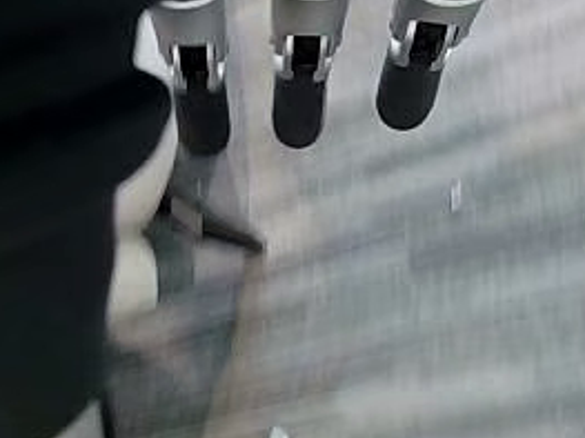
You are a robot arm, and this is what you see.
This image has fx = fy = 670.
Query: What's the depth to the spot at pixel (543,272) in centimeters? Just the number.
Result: 59.5
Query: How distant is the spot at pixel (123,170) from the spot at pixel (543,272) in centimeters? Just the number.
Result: 58.4
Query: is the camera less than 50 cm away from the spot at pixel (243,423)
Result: nope
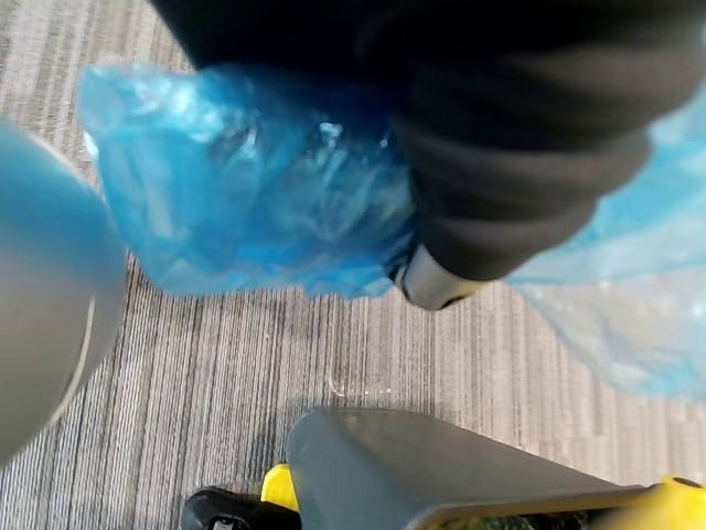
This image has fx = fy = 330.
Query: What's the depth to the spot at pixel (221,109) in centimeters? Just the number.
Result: 7.4
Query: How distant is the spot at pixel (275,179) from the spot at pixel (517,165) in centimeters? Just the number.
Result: 5.6
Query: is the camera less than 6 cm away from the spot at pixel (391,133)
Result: nope
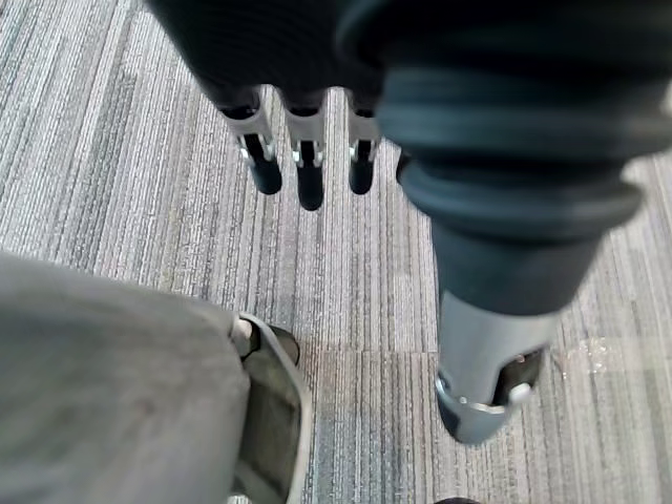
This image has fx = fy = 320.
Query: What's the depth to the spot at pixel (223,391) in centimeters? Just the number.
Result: 11.5
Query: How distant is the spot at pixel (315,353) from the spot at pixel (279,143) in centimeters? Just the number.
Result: 28.6
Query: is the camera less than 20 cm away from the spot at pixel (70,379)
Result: yep
